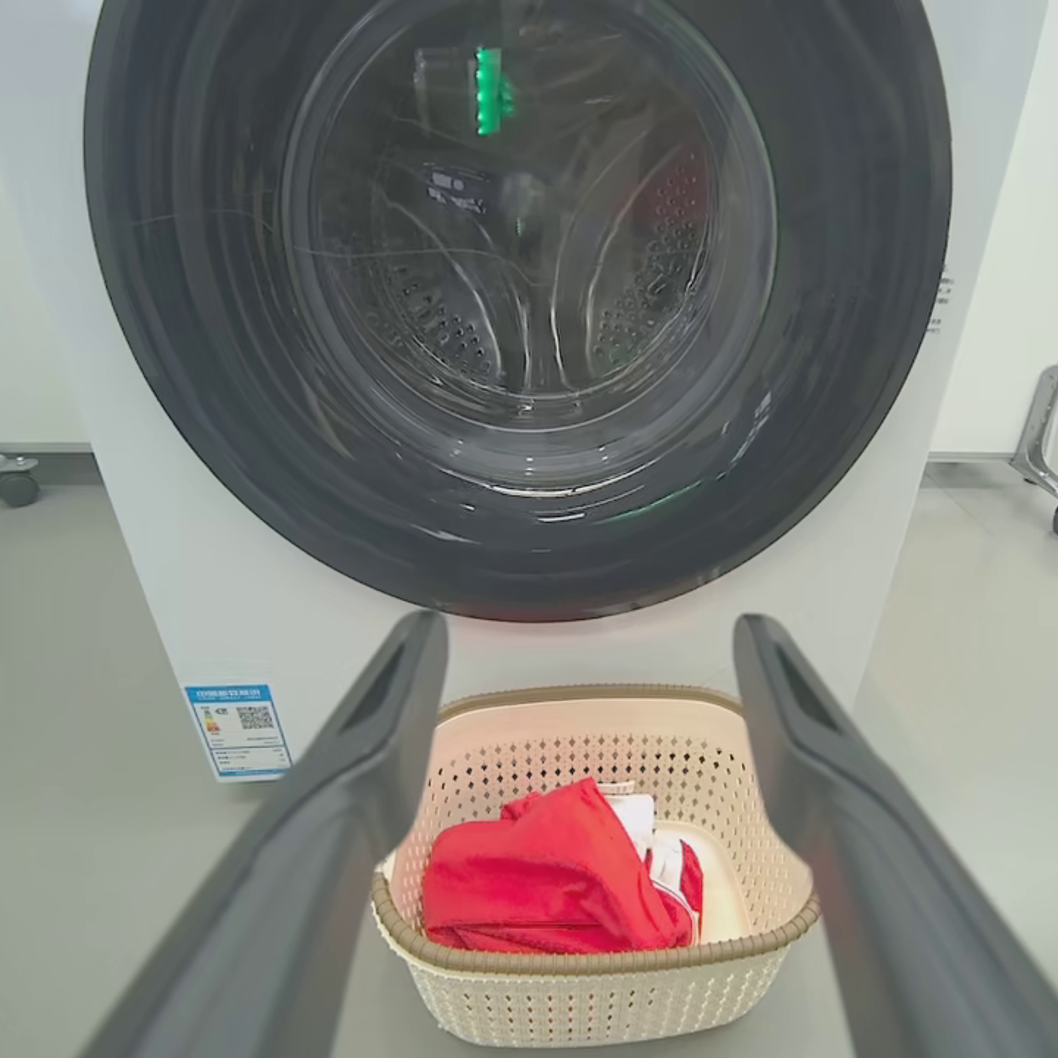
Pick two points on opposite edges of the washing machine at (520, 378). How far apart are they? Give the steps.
Real size ≈ 56.6 cm
Edge pixels: (71, 378), (947, 378)
Apparent size = 947 − 71 = 876 px
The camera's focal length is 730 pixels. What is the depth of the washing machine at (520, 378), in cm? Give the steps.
Distance = focal length × real size / apparent size = 730 × 56.6 / 876 = 47.2 cm
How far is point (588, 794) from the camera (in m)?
0.47
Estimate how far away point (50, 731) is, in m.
0.69
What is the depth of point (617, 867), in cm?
42.9
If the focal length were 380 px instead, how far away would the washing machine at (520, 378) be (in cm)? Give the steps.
Distance = focal length × real size / apparent size = 380 × 56.6 / 876 = 24.6 cm
